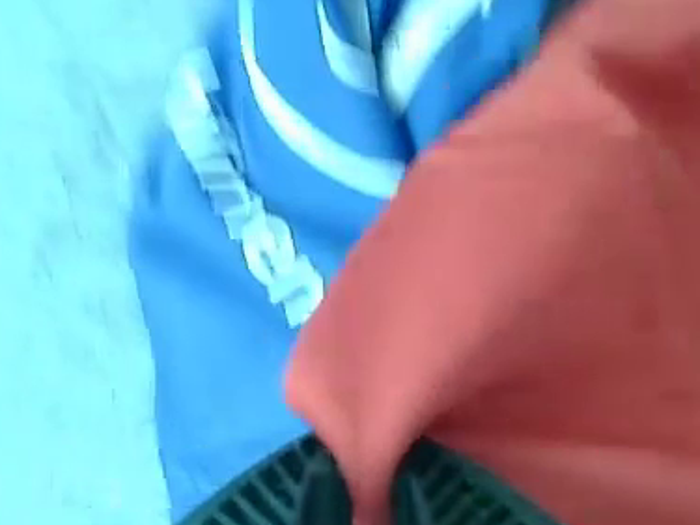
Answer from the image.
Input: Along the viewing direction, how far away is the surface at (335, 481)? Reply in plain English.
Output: Roughly 12.1cm from the viewpoint.
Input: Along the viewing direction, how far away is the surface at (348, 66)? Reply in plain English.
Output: Roughly 23.0cm from the viewpoint.
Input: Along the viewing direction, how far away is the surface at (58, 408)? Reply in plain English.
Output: Roughly 30.5cm from the viewpoint.
